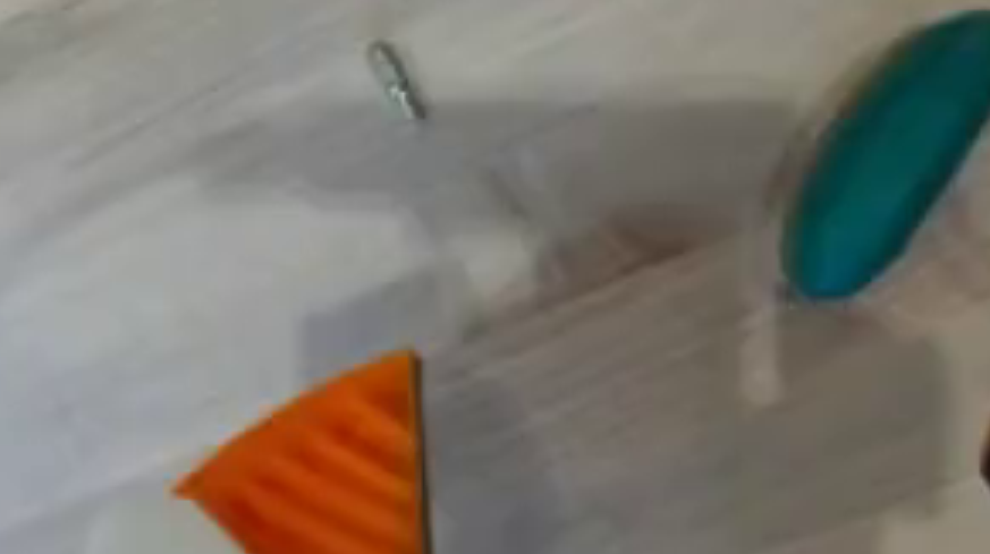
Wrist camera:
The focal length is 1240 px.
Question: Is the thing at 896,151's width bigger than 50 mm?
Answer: No.

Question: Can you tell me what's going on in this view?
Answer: A pale, streaky surface with soft grey shadows holds a small silvery metal piece near the top. A smooth teal rounded object is at the upper right, and a ribbed orange piece, probably part of the gripper, pokes in from the bottom. The picture is rather blurry.

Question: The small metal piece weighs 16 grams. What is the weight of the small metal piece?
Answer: 16 grams

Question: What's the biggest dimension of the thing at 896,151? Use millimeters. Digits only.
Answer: 90

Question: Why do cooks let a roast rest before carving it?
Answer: So it keeps more of its juices

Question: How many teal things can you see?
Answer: Just one

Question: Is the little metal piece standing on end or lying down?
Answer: It is lying down on the surface.

